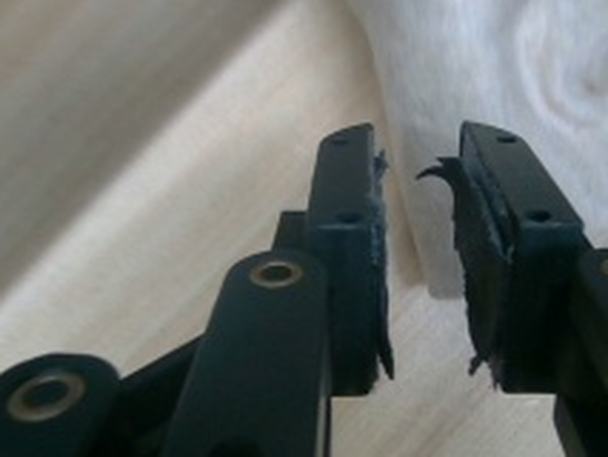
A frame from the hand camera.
> Compared to the spot at 535,238, how much farther from the lens is the spot at 198,95? Report lengths in inches.
2.4 inches
> How far away from the viewer does the spot at 383,29 sit? Report lengths in inches.
4.9 inches
> Say the depth of the spot at 452,324. Report lengths in inches.
5.5 inches
> What's the distance between the spot at 535,238 and the spot at 383,29? Report lengths in inches.
2.6 inches
> I want to know how far the spot at 352,89 is from the camera. Report lengths in inches.
5.4 inches
> Tell me the distance between the camera and the spot at 306,158. Report lengths in inches.
5.4 inches
> From the camera, how far is the spot at 75,109? Report lengths in inches.
5.3 inches
